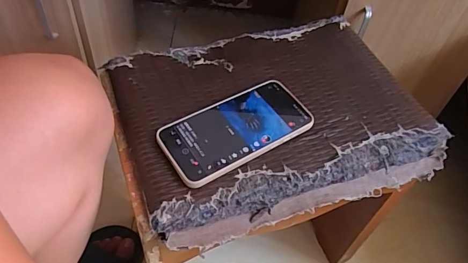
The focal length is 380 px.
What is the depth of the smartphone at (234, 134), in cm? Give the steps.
Opposite edges: (170, 162), (297, 99)
Physical size across the line of sight ≈ 15.6 cm
Size in the image = sqrt((297 - 170)^2 + (162 - 99)^2) = 142 px
Depth = focal length * physical size / size in the image = 380 * 15.6 / 142 = 41.7 cm
